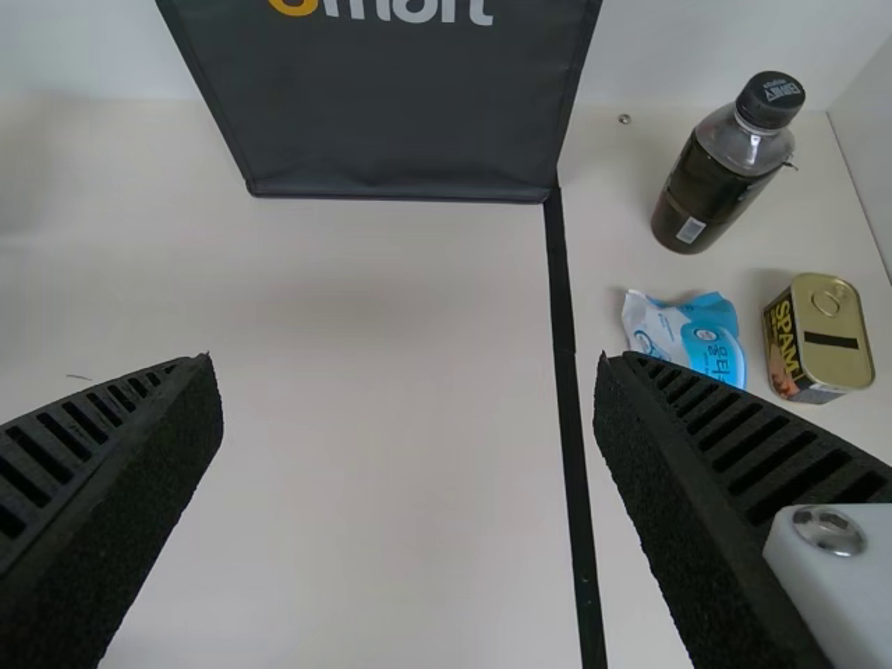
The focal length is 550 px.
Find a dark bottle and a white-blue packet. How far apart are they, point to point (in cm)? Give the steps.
Dark bottle: pixel (718, 167), depth ≈ 41.4 cm
White-blue packet: pixel (689, 335), depth ≈ 41.2 cm
Gap in the image plane ≈ 13.0 cm
Depth gap = 41.4 - 41.2 = 0.2 cm
Distance = sqrt(gap in the image plane^2 + depth gap^2) = sqrt(13.0^2 + 0.2^2) = 13.0 cm
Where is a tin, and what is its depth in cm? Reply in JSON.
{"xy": [818, 340], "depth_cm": 42.7}
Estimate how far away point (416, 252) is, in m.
0.51
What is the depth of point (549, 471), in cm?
42.8
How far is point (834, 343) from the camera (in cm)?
42.6
